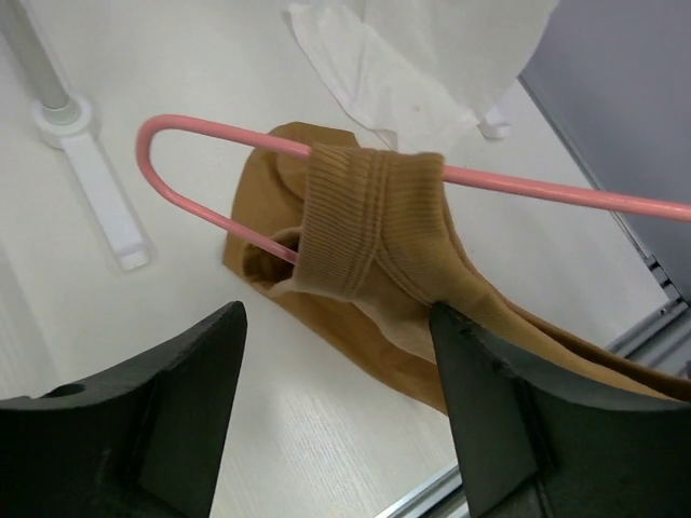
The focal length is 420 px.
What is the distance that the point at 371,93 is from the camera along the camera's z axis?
563mm

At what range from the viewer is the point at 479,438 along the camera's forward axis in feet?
0.340

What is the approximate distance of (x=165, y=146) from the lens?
47.4cm

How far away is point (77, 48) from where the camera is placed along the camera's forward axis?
0.487 m

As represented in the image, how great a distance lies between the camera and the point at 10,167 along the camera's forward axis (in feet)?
1.400

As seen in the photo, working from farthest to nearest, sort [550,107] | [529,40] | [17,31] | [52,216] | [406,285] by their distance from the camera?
[550,107]
[529,40]
[52,216]
[17,31]
[406,285]

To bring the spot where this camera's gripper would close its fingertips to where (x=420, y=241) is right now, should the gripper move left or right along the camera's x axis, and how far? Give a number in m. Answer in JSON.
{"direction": "right", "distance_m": 0.024}

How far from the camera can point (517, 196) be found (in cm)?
57.3

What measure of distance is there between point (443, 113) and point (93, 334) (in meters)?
0.501

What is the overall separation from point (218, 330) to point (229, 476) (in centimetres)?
32.9

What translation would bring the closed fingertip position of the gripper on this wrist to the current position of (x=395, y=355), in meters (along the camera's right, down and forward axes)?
(0.052, 0.076, 0.284)

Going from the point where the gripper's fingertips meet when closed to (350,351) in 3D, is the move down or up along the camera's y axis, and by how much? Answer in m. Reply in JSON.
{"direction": "down", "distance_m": 0.072}

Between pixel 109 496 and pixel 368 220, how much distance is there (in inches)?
3.46

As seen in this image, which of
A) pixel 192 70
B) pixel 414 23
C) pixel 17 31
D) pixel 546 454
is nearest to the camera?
pixel 546 454

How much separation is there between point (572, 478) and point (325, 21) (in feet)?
2.096

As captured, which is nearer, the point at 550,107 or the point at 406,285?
the point at 406,285

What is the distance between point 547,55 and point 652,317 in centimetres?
43.3

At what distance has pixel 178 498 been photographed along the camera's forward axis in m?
0.093

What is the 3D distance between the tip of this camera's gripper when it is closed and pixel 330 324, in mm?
290

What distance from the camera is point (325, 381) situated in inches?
17.13

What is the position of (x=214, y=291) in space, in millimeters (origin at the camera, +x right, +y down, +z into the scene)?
(-138, 30, 436)

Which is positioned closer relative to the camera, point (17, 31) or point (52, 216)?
point (17, 31)

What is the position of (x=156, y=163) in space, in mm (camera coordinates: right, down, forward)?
(-212, -111, 465)

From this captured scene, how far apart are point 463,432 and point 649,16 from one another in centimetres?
66.9

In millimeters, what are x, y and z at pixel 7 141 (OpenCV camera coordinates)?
(-355, -126, 434)

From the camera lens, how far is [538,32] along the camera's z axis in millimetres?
468

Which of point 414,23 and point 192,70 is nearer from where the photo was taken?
point 192,70
